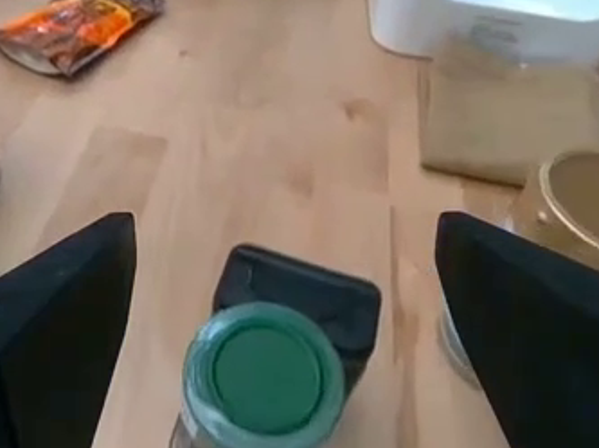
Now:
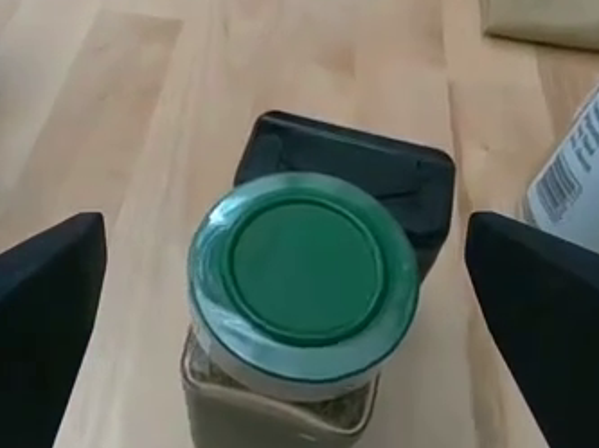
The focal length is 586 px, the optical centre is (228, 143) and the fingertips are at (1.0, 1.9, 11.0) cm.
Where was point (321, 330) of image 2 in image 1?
[276, 423]
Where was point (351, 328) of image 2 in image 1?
[298, 422]
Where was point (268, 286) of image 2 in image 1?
[240, 391]
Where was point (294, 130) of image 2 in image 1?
[261, 261]
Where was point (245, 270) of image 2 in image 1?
[223, 378]
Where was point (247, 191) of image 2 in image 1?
[226, 317]
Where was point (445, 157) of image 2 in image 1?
[373, 287]
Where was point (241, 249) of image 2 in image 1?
[222, 361]
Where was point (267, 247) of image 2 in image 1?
[240, 361]
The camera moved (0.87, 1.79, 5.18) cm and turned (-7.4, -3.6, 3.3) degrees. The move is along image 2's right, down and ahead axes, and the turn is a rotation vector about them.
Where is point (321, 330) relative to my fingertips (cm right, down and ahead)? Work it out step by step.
Same point in image 1: (276, 423)
Lens distortion: small
Corrected for the turn = (276, 423) rotated by (7.4, 3.6, -3.3) degrees = (323, 333)
Disparity in y = 333 - 330 = 3 px, too small to triangulate
Depth ≈ 10.5 cm
Right of the camera = (x - centre x) × depth / focal length = (321 - 228) × 10.5 / 586 = 1.7 cm
Down from the camera = (y - centre y) × depth / focal length = (330 - 143) × 10.5 / 586 = 3.4 cm
Offset = (right, down, depth) - fingertips = (1.7, 3.4, 10.5) - (1.0, 1.9, 11.0) = (0.7, 1.5, -0.5) cm
Between the fingers? maybe
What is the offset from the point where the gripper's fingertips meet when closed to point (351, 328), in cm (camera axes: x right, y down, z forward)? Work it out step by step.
Same point in image 1: (298, 422)
Lens distortion: small
Corrected for the turn = (298, 422) rotated by (7.4, 3.6, -3.3) degrees = (344, 331)
Disparity in x = 344 - 351 = -7 px, too small to triangulate
Depth ≈ 10.5 cm
Right of the camera = (x - centre x) × depth / focal length = (351 - 228) × 10.5 / 586 = 2.2 cm
Down from the camera = (y - centre y) × depth / focal length = (328 - 143) × 10.5 / 586 = 3.3 cm
Offset = (right, down, depth) - fingertips = (2.2, 3.3, 10.5) - (1.0, 1.9, 11.0) = (1.2, 1.4, -0.5) cm
Between the fingers? maybe
